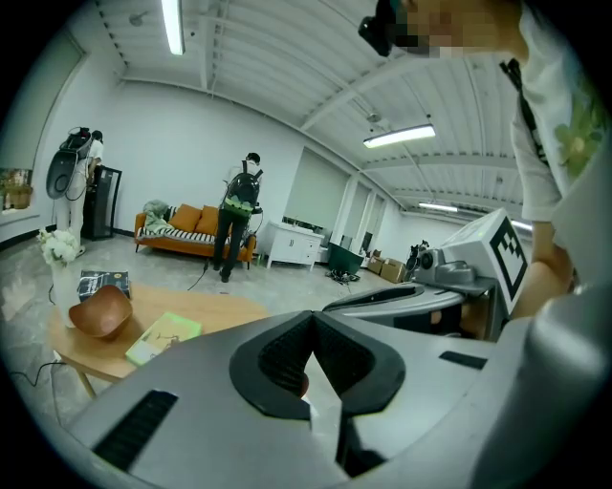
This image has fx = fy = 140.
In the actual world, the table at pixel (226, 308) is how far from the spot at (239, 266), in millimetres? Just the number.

1626

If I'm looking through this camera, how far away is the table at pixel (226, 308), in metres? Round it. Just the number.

0.58

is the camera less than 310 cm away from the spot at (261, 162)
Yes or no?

Yes.

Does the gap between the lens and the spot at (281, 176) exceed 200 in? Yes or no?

No.

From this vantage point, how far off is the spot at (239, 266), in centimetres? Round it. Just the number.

206

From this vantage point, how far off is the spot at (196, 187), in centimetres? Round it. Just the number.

192

